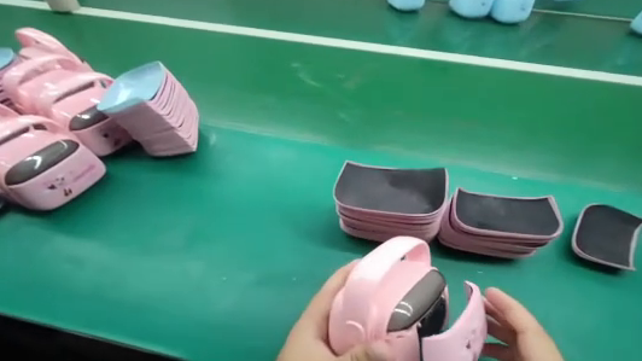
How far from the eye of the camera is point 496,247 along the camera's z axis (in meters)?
0.38

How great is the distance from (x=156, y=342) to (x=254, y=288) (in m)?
0.11

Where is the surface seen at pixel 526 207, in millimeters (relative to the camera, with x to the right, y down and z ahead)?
(225, 41, 411)

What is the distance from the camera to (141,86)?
467mm

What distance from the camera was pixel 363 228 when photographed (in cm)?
38.4

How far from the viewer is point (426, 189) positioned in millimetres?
368

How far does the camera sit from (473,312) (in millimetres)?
256

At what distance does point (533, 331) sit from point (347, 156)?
13.92 inches

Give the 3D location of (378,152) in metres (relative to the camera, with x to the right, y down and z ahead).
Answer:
(0.081, -0.049, 0.544)

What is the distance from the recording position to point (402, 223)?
1.180ft

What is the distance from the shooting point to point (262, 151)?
0.55 meters

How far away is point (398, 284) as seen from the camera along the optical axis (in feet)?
0.89

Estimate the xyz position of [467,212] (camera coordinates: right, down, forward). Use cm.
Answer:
(15.2, 4.6, 39.0)

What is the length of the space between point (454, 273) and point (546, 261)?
0.11m

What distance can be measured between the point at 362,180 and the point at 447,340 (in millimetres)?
207

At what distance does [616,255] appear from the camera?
40.8 cm
